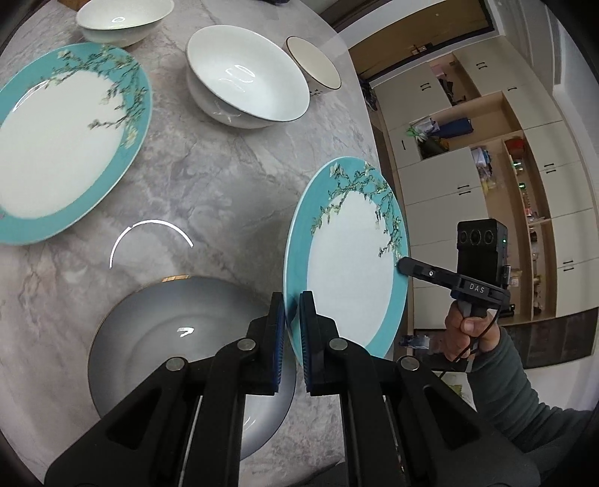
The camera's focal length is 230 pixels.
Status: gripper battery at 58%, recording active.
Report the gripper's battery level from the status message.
58%

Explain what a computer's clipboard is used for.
It temporarily stores copied or cut data so that it can be pasted elsewhere.

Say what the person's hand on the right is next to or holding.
The hand is holding a black handheld gripper device with a camera-like unit on top.

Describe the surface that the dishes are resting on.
A grey marble-patterned tabletop

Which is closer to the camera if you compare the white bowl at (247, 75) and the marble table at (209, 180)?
the marble table

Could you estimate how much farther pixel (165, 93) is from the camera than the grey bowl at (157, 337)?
~2.8 centimeters

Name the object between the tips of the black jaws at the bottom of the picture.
It is a plate with a turquoise rim and a flowering branch design.

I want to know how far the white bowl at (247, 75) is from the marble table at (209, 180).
~14.8 centimeters

